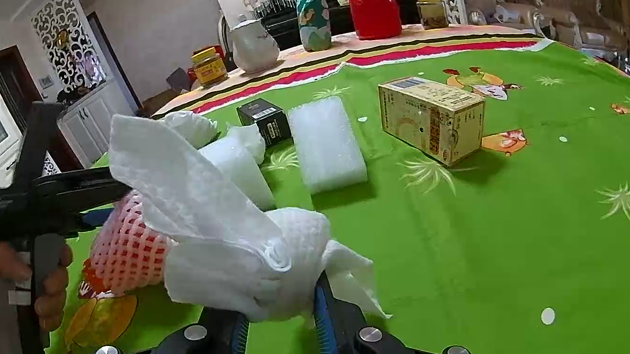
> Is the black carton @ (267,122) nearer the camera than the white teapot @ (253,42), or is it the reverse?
black carton
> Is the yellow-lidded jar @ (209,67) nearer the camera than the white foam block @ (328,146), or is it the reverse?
white foam block
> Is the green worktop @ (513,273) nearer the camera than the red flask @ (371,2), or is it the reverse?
green worktop
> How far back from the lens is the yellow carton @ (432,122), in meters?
0.210
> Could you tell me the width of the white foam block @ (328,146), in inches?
2.0
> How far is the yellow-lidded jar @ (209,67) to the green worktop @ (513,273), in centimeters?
84.0
